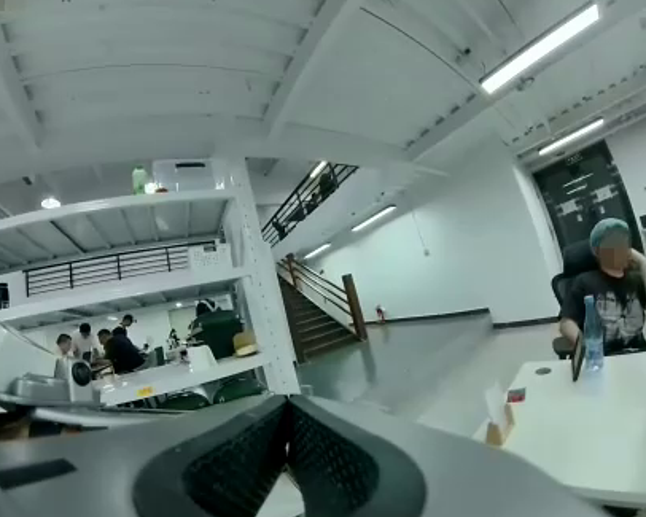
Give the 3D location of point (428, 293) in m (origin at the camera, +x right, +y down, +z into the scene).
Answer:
(2.110, 0.668, 4.607)

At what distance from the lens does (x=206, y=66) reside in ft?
4.40

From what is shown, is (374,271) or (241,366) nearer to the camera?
(241,366)

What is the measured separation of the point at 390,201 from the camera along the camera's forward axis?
5.10 meters

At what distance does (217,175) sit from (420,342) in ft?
10.72

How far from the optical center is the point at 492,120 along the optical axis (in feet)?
9.32

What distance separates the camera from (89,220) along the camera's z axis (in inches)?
34.79

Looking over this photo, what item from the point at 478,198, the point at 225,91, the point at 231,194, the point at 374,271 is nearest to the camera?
the point at 231,194

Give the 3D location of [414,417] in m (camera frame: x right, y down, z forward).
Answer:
(0.849, 1.388, 1.834)

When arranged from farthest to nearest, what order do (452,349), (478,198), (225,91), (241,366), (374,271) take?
(374,271), (478,198), (452,349), (225,91), (241,366)

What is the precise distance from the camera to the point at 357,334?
4.45m

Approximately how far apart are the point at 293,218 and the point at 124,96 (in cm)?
512.9

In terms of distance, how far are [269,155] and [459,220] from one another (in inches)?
133.60

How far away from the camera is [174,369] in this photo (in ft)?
3.20

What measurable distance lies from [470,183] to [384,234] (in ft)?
6.86

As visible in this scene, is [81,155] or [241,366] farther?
[81,155]

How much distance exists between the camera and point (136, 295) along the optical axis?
919 mm

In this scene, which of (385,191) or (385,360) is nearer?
(385,360)

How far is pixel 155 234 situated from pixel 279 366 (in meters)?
1.21

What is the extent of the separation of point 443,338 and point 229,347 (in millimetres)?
3075

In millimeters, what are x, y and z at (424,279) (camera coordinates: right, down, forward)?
(2022, 391, 4671)

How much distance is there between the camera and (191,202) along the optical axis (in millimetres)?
1144

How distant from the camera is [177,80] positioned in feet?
4.42
